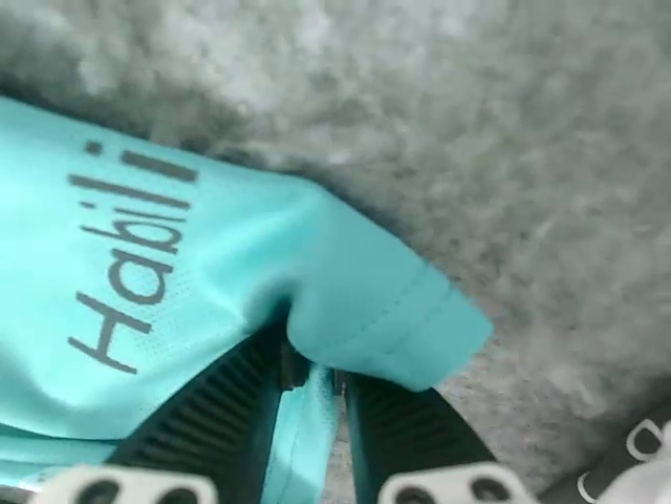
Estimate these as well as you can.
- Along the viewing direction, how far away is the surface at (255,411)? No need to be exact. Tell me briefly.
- Roughly 10 cm from the viewpoint.
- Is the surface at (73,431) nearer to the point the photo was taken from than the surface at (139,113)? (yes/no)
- No.
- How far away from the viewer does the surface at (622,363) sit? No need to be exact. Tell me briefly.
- It's roughly 13 cm from the lens.
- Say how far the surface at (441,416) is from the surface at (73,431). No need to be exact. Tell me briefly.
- Close to 13 cm.
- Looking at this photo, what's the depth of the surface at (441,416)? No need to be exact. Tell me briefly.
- Roughly 9 cm.
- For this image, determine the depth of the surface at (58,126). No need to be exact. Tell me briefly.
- I'd estimate 10 cm.
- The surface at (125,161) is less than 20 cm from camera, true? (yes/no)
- Yes.
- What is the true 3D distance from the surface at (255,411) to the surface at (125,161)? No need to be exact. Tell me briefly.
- It's about 6 cm.
